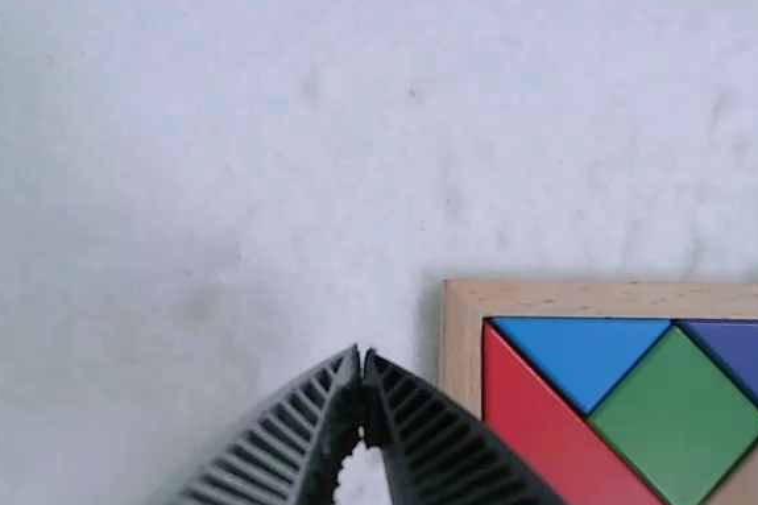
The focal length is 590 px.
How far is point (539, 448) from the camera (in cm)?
14.7
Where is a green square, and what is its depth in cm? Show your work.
Position in the image: (676, 419)
Edges: (630, 373), (726, 469)
Size in pixels = sqrt((726 - 630)^2 + (469 - 373)^2) = 136 px
True size: about 3.3 cm
Distance from the camera = focal length * true size / size in pixels = 590 * 3.3 / 136 = 14.3 cm
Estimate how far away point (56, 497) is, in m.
0.146
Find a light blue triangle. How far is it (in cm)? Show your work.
Position in the image: (583, 354)
Edges: (579, 410), (580, 318)
Size in pixels = sqrt((580 - 579)^2 + (410 - 318)^2) = 92 px
True size: about 2.3 cm
Distance from the camera = focal length * true size / size in pixels = 590 * 2.3 / 92 = 14.8 cm
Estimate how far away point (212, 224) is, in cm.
15.8
